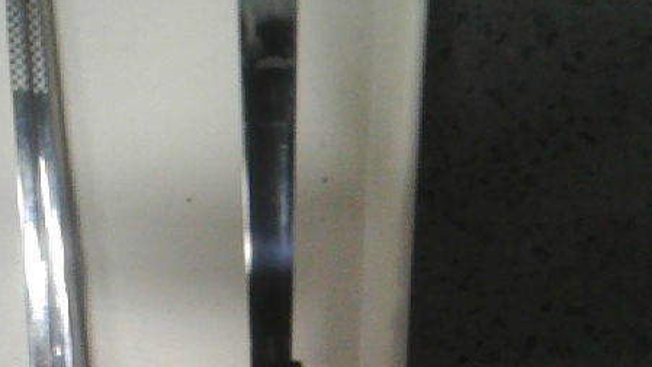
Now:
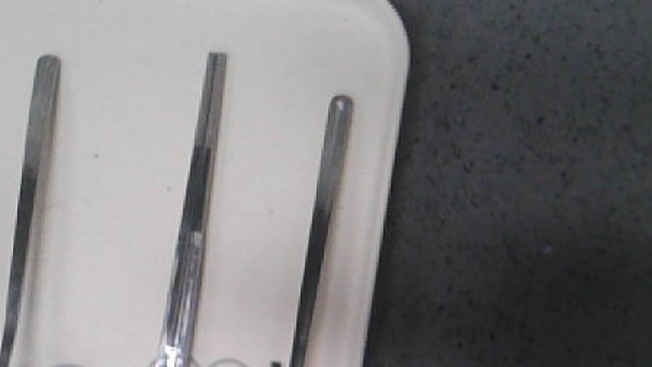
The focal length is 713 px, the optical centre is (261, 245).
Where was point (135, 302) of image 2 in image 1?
out of view
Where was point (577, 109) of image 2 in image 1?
out of view
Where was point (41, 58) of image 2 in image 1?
out of view
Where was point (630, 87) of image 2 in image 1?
out of view
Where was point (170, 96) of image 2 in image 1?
out of view
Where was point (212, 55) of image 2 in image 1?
out of view
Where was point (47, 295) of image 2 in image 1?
out of view
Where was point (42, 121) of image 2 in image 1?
out of view
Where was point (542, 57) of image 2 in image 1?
out of view
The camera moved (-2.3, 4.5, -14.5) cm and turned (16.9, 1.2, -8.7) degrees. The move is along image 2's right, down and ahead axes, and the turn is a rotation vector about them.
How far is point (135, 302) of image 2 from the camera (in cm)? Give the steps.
In image 1: out of view, so can't triangulate
Depth ≈ 29.4 cm
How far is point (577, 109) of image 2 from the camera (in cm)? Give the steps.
In image 1: out of view, so can't triangulate
Depth ≈ 27.9 cm
